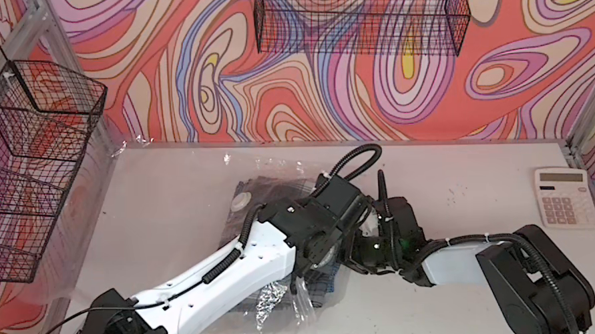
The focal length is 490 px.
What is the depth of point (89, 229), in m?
1.110
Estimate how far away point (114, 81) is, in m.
1.114
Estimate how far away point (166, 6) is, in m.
0.989
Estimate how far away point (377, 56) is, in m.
1.090
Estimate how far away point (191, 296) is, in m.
0.485
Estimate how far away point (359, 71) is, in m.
1.112
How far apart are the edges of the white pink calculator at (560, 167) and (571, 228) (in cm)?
15.1
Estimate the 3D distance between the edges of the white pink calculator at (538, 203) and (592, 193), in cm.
12.5
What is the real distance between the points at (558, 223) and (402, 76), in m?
0.473
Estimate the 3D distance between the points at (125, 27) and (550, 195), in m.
0.988
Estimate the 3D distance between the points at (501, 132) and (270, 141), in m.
0.592
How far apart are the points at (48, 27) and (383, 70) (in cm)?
69.5
